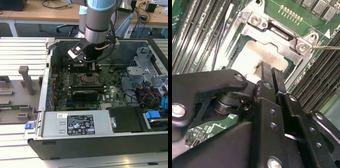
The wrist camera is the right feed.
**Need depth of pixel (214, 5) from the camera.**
Pixel (214, 5) sits about 15.2 centimeters away.

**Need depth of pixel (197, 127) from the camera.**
Pixel (197, 127) sits about 21.3 centimeters away.

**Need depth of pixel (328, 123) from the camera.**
Pixel (328, 123) sits about 11.8 centimeters away.

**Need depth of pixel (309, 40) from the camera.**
Pixel (309, 40) sits about 16.8 centimeters away.

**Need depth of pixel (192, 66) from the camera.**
Pixel (192, 66) sits about 17.6 centimeters away.

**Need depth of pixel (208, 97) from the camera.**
Pixel (208, 97) sits about 9.3 centimeters away.

